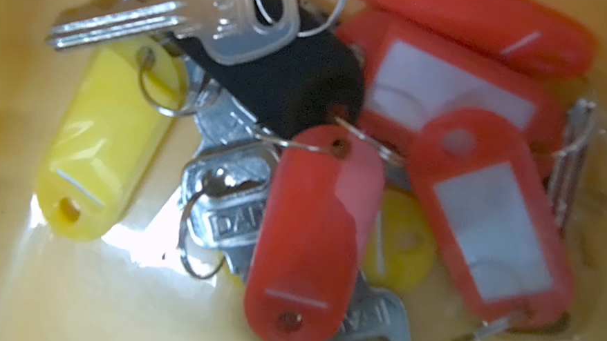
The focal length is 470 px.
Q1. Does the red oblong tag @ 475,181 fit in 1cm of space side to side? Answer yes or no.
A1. no

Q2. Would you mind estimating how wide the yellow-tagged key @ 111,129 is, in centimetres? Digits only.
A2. 2.1

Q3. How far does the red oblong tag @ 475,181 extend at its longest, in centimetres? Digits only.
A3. 4.8

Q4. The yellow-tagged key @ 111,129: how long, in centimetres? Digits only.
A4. 4.8

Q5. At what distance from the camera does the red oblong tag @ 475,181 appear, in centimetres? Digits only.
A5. 9.1

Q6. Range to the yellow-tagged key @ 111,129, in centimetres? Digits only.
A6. 10.1

